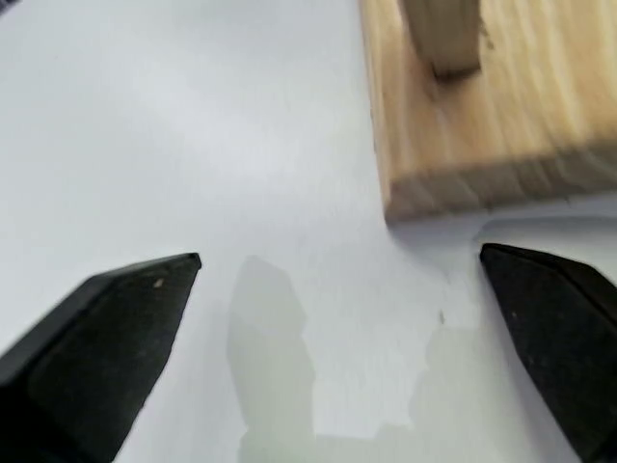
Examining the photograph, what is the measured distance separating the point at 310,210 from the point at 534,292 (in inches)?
3.14

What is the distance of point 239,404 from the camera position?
10.1cm

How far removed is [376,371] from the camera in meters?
0.096

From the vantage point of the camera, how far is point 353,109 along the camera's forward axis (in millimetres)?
136

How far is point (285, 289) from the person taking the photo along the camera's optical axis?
11.3cm

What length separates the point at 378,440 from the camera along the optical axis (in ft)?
0.293

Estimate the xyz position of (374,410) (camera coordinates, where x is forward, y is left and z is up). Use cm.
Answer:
(9.2, -1.8, -5.2)

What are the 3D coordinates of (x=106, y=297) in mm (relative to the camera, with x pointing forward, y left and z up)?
(61, 44, -11)

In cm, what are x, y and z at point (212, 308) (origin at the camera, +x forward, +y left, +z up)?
(11.6, 4.1, -2.5)

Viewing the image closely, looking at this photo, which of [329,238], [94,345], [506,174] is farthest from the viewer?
[329,238]

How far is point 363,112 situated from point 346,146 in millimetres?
19

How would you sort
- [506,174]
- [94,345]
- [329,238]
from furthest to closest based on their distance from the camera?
[329,238] → [506,174] → [94,345]

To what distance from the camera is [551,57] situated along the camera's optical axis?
78mm

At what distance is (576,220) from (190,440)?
0.149 meters

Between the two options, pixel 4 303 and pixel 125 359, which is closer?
pixel 125 359

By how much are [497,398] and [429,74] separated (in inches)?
3.87

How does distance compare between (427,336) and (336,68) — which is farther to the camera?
(336,68)

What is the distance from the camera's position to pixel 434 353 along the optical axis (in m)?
0.095

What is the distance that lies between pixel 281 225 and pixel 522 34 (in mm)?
98

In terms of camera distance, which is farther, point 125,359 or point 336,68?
point 336,68

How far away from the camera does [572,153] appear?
7.5 cm

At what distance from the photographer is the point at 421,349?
96 millimetres

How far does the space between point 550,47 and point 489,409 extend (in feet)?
0.341
